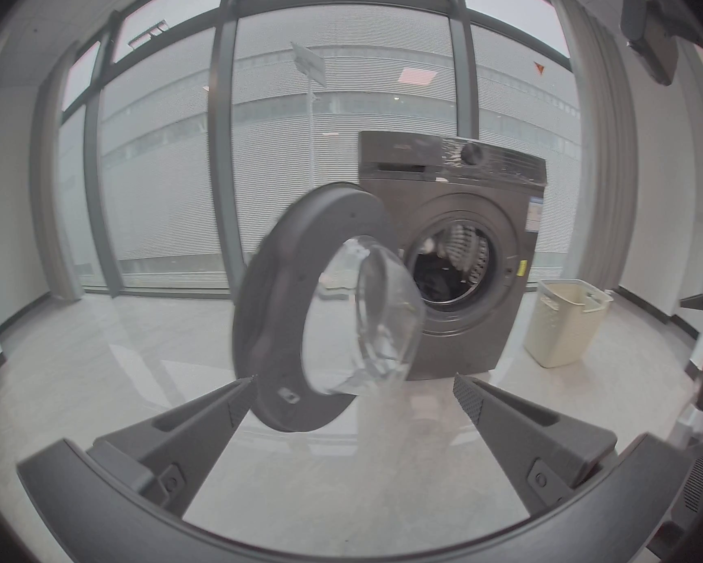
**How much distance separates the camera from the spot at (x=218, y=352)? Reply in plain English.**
Estimated at 0.909 metres.

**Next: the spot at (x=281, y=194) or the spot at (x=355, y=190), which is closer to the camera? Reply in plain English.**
It looks like the spot at (x=355, y=190) is nearer.

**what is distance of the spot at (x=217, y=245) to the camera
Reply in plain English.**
Around 1.309 metres.

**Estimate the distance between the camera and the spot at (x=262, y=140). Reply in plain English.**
Depth: 1.054 metres.

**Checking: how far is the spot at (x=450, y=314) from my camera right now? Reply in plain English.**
Roughly 0.653 metres.

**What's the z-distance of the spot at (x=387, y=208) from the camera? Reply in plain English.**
Roughly 0.515 metres from the viewpoint.

